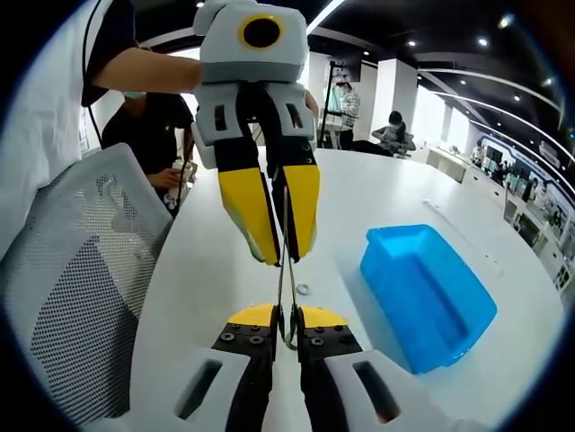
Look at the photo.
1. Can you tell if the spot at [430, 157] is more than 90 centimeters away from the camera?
Yep
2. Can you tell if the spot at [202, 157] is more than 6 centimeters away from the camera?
Yep
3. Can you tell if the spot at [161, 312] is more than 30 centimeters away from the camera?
Nope
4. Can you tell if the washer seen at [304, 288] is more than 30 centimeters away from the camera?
Nope
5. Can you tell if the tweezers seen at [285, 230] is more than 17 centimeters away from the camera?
Nope
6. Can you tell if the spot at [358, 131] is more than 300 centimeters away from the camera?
Yep
